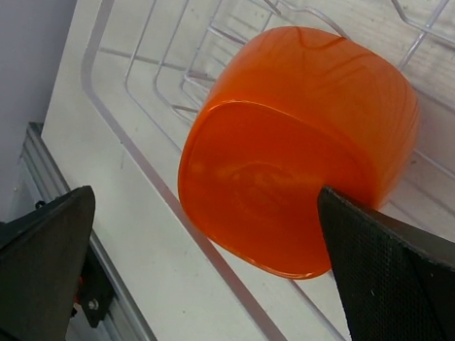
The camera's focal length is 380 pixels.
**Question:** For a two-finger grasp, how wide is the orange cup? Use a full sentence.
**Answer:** The true width of the orange cup is 0.081 metres.

